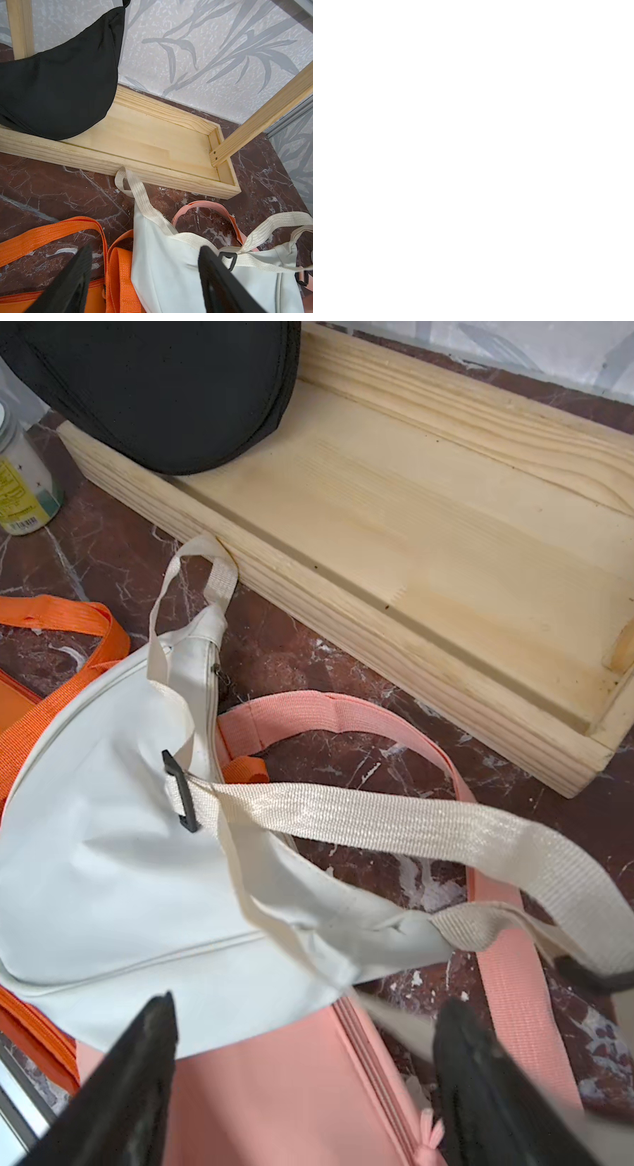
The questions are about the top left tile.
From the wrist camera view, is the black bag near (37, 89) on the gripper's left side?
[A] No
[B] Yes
[B] Yes
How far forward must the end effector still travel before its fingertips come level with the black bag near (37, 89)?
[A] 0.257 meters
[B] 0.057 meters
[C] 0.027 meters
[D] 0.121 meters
[A] 0.257 meters
